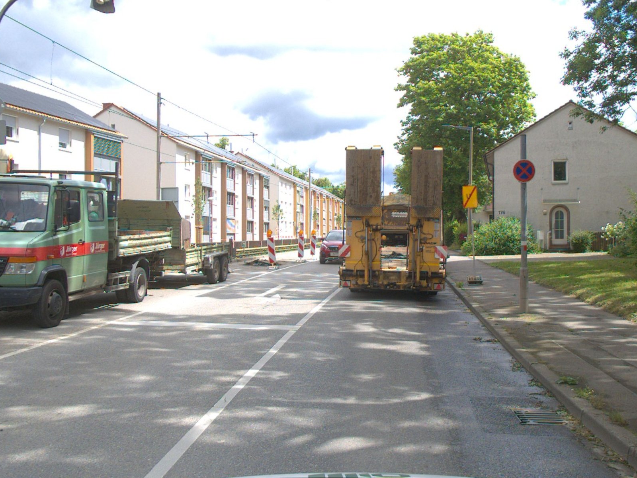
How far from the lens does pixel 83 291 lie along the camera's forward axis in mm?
11871

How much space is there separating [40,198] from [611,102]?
17.7 metres

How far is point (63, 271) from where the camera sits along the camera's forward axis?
1065 cm

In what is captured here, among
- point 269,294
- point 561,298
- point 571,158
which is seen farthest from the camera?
point 571,158

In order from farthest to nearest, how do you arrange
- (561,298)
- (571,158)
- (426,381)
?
(571,158) → (561,298) → (426,381)

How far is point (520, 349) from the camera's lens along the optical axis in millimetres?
8387

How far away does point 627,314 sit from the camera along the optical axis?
11.2 metres

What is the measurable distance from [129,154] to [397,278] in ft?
147

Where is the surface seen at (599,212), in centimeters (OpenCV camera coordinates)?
(1697, -151, 3858)

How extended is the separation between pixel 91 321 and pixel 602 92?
19836 millimetres

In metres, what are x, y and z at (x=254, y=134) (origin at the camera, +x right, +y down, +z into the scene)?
(-4.20, -6.51, 41.94)

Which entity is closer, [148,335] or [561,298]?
[148,335]

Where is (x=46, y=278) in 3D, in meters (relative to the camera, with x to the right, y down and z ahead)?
(-4.33, 0.60, 10.30)

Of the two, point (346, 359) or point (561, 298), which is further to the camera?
point (561, 298)

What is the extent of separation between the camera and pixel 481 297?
15.0m

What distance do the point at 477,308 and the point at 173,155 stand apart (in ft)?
147

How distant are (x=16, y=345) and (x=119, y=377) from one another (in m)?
2.55

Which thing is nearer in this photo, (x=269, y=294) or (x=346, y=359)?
(x=346, y=359)

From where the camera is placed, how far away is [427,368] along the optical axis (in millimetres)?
7676

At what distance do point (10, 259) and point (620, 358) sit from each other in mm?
8465

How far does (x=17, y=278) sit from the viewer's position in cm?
968

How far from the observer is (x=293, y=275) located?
23.0 metres

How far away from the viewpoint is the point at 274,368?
24.6 feet
